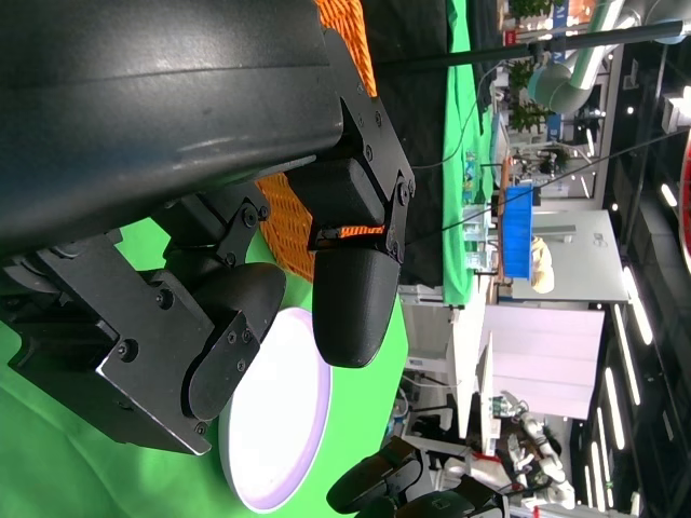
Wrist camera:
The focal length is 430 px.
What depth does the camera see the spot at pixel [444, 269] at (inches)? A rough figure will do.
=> Close to 46 in.
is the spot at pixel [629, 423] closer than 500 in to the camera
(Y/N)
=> Y
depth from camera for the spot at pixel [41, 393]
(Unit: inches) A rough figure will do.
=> Looks like 10 in.
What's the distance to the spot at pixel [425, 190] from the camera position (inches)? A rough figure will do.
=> 42 in from the camera.
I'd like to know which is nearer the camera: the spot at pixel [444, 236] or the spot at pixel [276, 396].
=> The spot at pixel [276, 396] is closer to the camera.
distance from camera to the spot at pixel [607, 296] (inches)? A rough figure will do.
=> I'd estimate 55 in.
